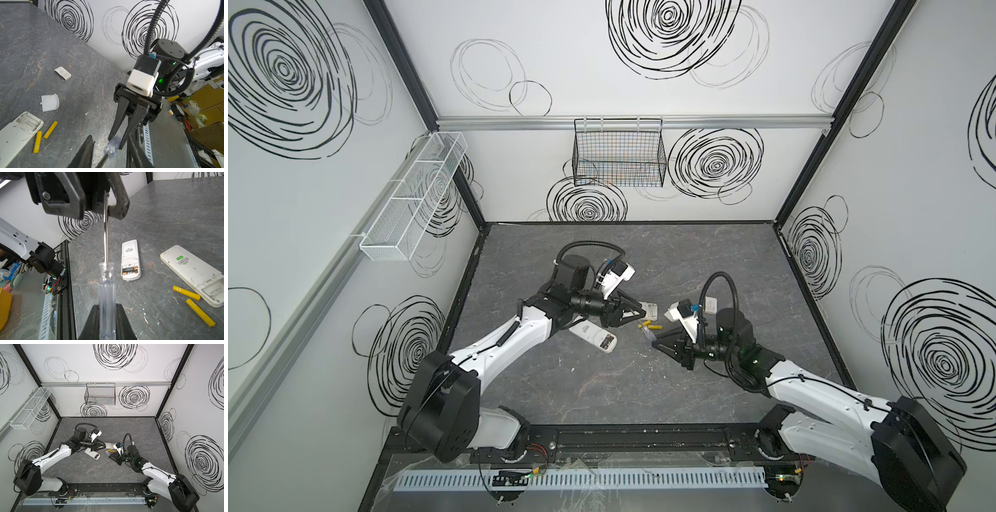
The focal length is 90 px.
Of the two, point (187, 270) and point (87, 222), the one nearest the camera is point (187, 270).
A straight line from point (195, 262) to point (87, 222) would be 0.629m long.
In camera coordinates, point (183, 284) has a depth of 0.217m.
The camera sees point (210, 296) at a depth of 0.179m.
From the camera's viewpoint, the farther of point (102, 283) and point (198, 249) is point (198, 249).
